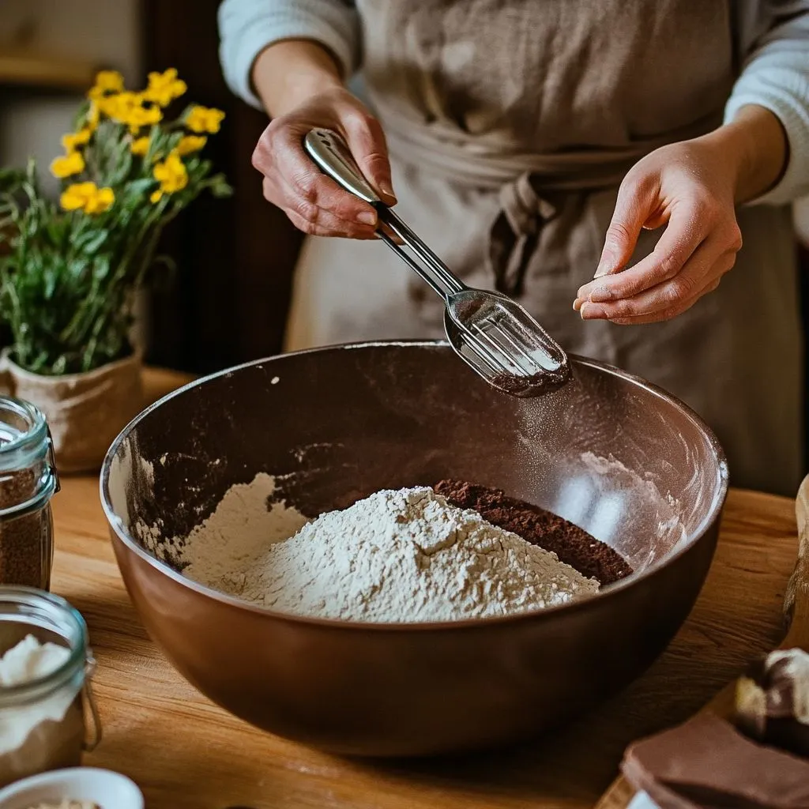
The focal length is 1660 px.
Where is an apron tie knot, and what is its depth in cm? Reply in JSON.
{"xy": [516, 233], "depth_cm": 130.8}
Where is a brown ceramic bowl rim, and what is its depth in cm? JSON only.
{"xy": [415, 626], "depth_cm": 81.9}
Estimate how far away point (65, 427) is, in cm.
120.0
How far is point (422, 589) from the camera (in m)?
0.918
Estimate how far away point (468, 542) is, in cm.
95.8
